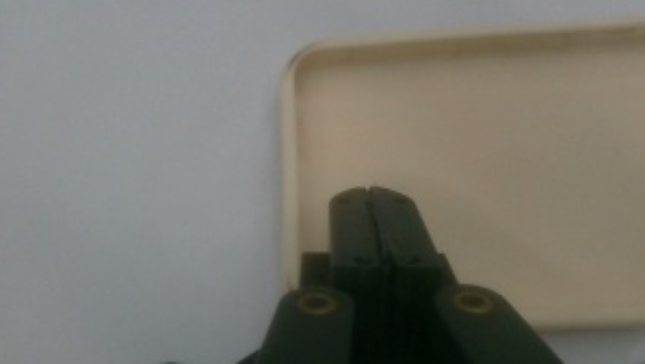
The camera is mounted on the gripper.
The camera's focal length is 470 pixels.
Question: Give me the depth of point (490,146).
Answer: 13.2 cm.

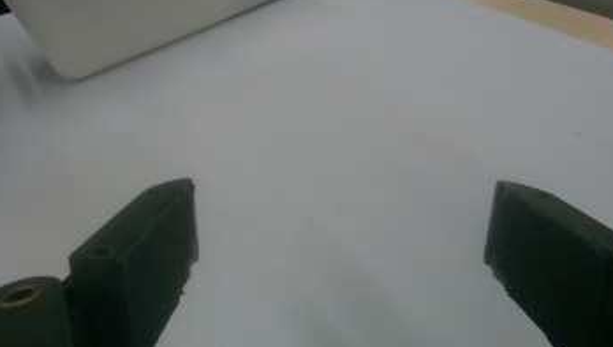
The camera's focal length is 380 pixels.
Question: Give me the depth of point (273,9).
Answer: 40.3 cm.

